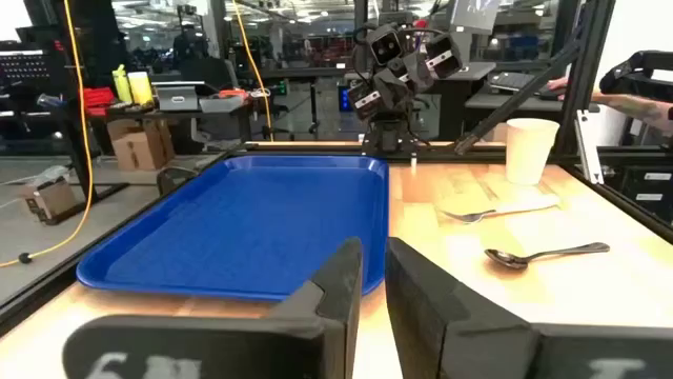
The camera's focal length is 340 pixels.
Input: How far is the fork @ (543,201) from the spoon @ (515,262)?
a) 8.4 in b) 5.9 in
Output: a)
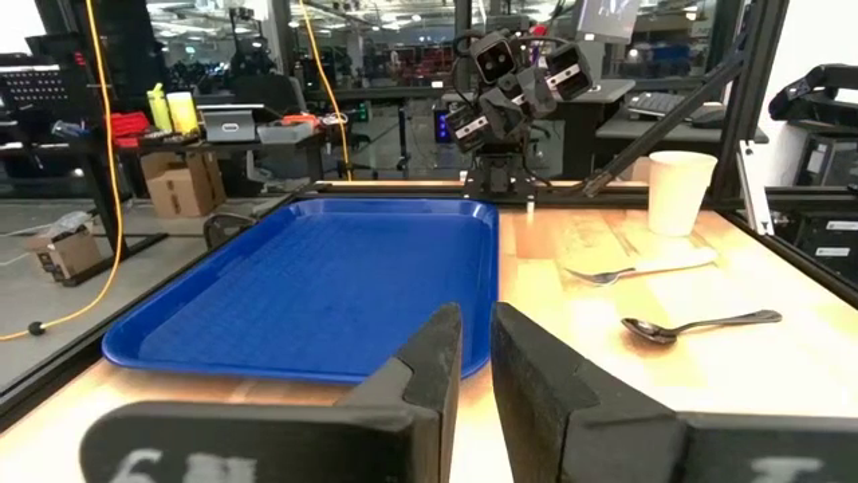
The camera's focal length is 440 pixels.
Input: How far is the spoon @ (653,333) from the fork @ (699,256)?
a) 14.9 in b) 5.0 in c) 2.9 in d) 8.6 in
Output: d)
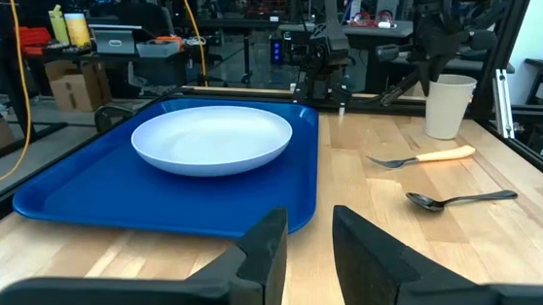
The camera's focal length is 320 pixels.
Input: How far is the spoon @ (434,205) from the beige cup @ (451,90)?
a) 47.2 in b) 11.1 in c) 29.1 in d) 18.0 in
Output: b)
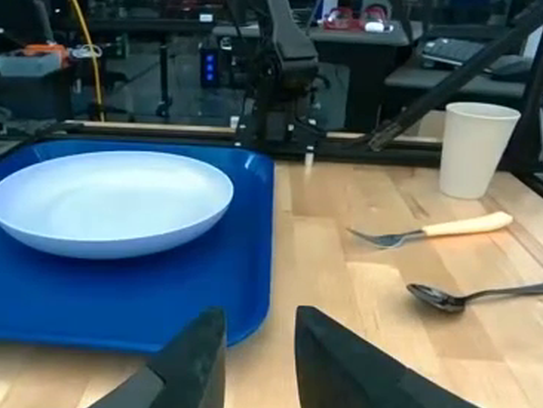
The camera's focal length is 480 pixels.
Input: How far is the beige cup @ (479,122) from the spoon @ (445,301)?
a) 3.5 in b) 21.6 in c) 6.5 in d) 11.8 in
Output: d)
